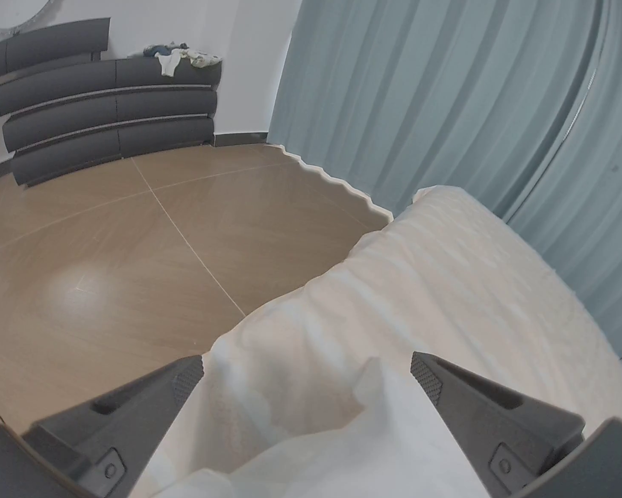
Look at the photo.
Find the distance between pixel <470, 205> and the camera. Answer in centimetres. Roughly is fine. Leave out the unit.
63

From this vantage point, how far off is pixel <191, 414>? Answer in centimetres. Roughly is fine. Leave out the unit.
11

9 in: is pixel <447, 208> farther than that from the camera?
Yes

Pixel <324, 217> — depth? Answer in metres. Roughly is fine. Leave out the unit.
1.11

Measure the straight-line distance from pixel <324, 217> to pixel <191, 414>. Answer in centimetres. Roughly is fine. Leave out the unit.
105

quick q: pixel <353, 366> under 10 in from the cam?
Yes

